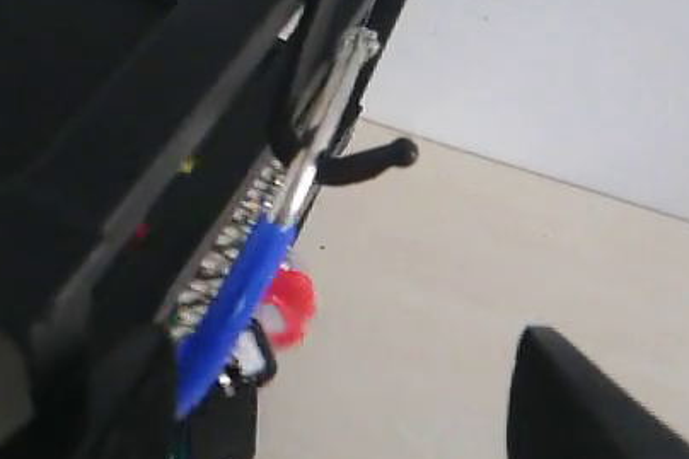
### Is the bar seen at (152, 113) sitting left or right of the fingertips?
left

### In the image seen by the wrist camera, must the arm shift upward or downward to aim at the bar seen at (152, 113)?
up

